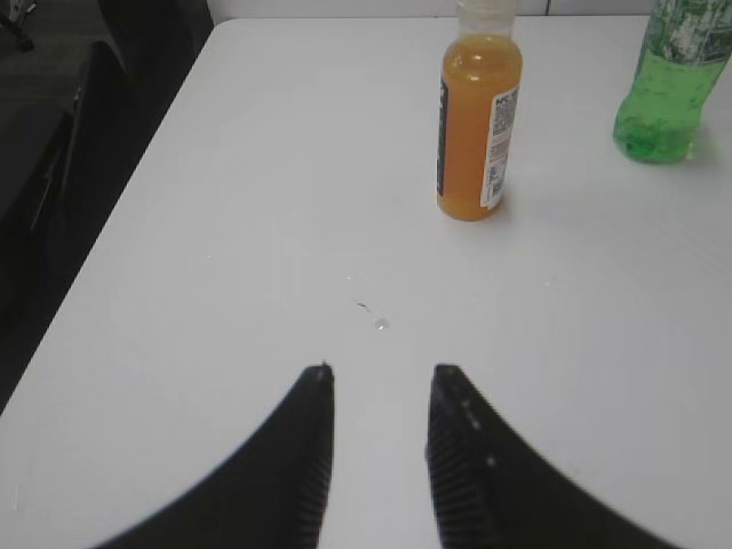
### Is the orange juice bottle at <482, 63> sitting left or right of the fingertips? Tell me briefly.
Should be right.

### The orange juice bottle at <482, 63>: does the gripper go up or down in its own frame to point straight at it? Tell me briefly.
Move up.

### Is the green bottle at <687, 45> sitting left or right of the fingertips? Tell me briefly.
Should be right.

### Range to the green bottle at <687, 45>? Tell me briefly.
Roughly 39 centimeters from the viewpoint.

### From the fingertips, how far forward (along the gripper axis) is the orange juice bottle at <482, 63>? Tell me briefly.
Estimated 26 centimeters.

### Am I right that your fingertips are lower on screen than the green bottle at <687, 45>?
Yes.

